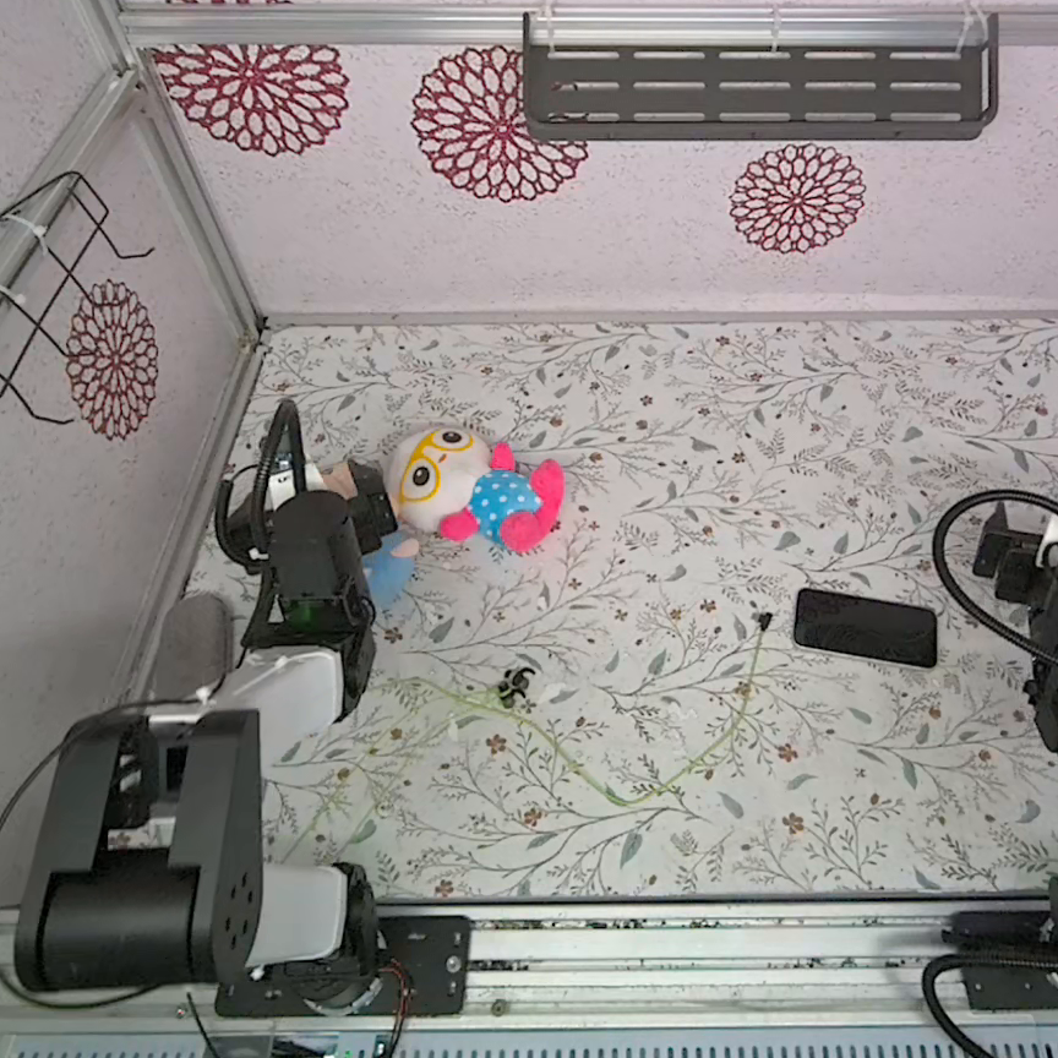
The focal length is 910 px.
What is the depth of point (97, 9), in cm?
90.7
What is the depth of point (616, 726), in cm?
88.9
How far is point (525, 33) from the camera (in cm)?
91.6
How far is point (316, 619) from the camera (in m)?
0.709
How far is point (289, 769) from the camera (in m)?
0.861
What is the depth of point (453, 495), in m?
0.986
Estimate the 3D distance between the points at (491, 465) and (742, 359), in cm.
37.5
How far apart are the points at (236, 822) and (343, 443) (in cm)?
69.1
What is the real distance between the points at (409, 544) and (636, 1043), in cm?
49.0
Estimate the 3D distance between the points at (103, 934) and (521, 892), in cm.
43.8
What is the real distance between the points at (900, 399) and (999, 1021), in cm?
65.6
